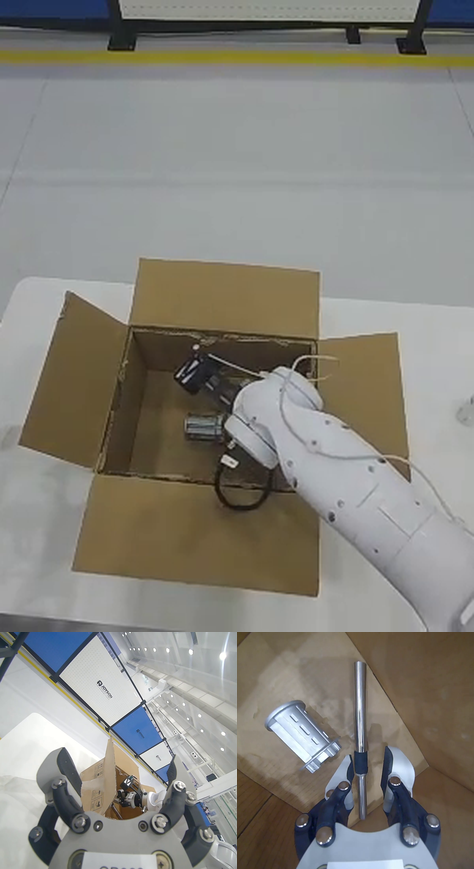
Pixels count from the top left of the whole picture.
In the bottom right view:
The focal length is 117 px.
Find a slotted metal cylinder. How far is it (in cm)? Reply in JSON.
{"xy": [300, 734], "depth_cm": 11.8}
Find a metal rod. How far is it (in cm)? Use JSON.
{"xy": [360, 707], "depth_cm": 14.4}
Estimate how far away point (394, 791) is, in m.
0.08
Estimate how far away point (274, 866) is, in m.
0.11
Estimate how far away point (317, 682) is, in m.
0.14
